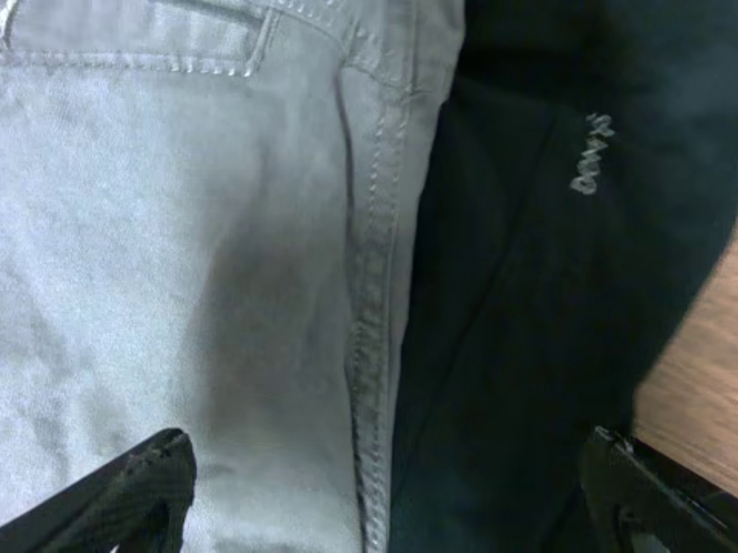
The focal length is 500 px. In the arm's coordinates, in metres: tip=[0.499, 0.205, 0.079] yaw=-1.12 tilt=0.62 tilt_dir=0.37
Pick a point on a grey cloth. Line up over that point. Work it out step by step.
Grey cloth: pixel (163, 151)
Where the gripper would land: (376, 420)
Offset right in the picture: about -0.062 m
Offset up in the picture: about 0.076 m
Picture right, in the arm's axes = (cos(yaw), sin(yaw)) = (cos(-1.12), sin(-1.12)) = (0.436, -0.900)
Picture up, in the arm's axes = (-sin(yaw), cos(yaw)) = (0.900, 0.436)
Move = offset right * picture right + offset up * picture up = -0.062 * (0.436, -0.900) + 0.076 * (0.900, 0.436) = (0.041, 0.089) m
New position = tip + move = (0.499, 0.205) + (0.041, 0.089) = (0.540, 0.294) m
Length of the move = sqrt(0.041^2 + 0.089^2) = 0.098 m
Lined up before moving (within 0.02 m)? 0.098 >= 0.02, so no
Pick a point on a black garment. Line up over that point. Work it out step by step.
Black garment: pixel (560, 275)
Where the gripper would land: (376, 420)
Offset right in the picture: about 0.059 m
Offset up in the picture: about 0.045 m
Picture right, in the arm's axes = (cos(yaw), sin(yaw)) = (cos(-1.12), sin(-1.12)) = (0.436, -0.900)
Picture up, in the arm's axes = (-sin(yaw), cos(yaw)) = (0.900, 0.436)
Move = offset right * picture right + offset up * picture up = 0.059 * (0.436, -0.900) + 0.045 * (0.900, 0.436) = (0.066, -0.033) m
New position = tip + move = (0.499, 0.205) + (0.066, -0.033) = (0.565, 0.172) m
Length of the move = sqrt(0.066^2 + (-0.033)^2) = 0.074 m
Lined up before moving (within 0.02 m)? 0.074 >= 0.02, so no
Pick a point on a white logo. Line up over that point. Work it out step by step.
White logo: pixel (583, 183)
Where the gripper would land: (376, 420)
Offset right in the picture: about 0.068 m
Offset up in the picture: about 0.076 m
Picture right, in the arm's axes = (cos(yaw), sin(yaw)) = (cos(-1.12), sin(-1.12)) = (0.436, -0.900)
Picture up, in the arm's axes = (-sin(yaw), cos(yaw)) = (0.900, 0.436)
Move = offset right * picture right + offset up * picture up = 0.068 * (0.436, -0.900) + 0.076 * (0.900, 0.436) = (0.098, -0.028) m
New position = tip + move = (0.499, 0.205) + (0.098, -0.028) = (0.597, 0.177) m
Length of the move = sqrt(0.098^2 + (-0.028)^2) = 0.102 m
Lined up before moving (within 0.02 m)? 0.102 >= 0.02, so no
